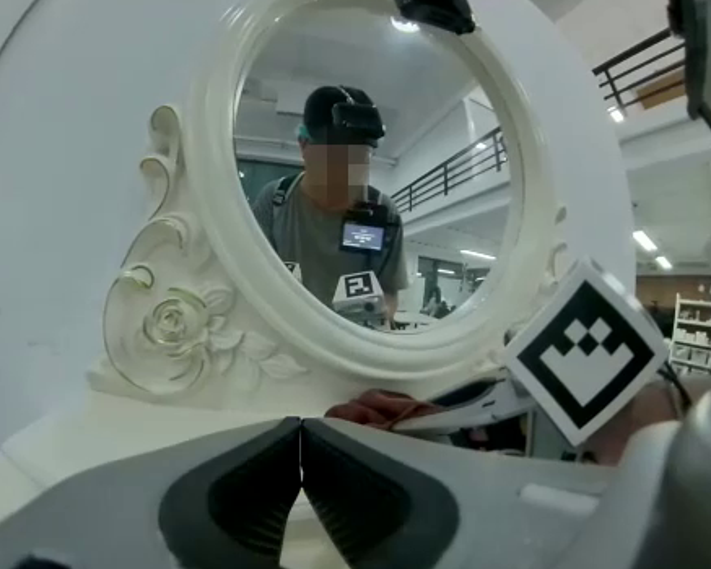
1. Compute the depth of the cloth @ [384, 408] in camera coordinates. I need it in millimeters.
Around 217 mm
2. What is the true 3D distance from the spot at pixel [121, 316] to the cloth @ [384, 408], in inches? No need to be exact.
Around 10 in
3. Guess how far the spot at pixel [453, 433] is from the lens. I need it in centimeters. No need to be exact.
Around 16 cm
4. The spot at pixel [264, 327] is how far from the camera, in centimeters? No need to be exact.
Around 21 cm
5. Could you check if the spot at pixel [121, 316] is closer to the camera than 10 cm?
Nope
